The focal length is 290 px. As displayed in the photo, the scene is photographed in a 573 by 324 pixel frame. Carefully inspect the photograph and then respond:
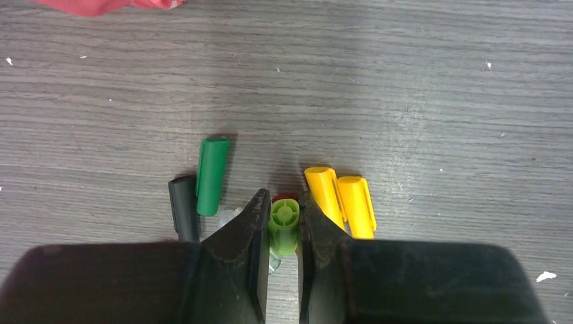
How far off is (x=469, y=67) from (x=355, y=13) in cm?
5.8

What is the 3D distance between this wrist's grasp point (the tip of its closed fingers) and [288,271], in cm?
5.2

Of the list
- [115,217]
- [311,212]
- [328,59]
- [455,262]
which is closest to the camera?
[455,262]

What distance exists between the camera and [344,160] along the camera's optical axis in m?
0.149

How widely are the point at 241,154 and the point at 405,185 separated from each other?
8.7 centimetres

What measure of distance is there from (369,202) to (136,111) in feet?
0.414

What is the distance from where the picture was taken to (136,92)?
14.1 cm

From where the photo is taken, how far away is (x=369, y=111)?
0.140 metres

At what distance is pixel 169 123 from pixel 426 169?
0.132m

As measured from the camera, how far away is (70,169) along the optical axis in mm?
156

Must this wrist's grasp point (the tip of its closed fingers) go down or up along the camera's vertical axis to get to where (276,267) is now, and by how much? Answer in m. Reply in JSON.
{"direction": "down", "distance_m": 0.043}

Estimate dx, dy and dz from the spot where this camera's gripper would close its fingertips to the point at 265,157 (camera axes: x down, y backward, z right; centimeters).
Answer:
(-2.1, 0.0, -0.8)

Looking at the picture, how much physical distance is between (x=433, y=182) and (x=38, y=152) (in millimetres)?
209

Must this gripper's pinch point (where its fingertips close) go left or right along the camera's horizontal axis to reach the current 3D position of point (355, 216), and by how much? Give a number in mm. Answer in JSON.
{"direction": "right", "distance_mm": 37}

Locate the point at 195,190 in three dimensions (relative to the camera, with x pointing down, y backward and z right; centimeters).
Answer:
(1.4, -15.2, -4.7)

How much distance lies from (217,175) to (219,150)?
1.3cm

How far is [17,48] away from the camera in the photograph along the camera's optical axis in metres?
0.136

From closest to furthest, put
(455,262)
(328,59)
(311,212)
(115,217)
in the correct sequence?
(455,262)
(311,212)
(328,59)
(115,217)

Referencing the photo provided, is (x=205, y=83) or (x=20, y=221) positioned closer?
(x=205, y=83)

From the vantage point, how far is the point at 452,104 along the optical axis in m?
0.138

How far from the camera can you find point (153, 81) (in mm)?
139

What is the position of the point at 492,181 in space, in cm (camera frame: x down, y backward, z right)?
(0.9, -15.0, 10.7)

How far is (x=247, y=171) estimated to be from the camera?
0.153 metres

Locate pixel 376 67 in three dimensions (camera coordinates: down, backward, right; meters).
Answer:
(-0.044, -0.134, 0.041)

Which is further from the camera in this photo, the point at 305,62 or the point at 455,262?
the point at 305,62

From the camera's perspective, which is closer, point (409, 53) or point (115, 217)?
point (409, 53)

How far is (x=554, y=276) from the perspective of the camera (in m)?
0.168
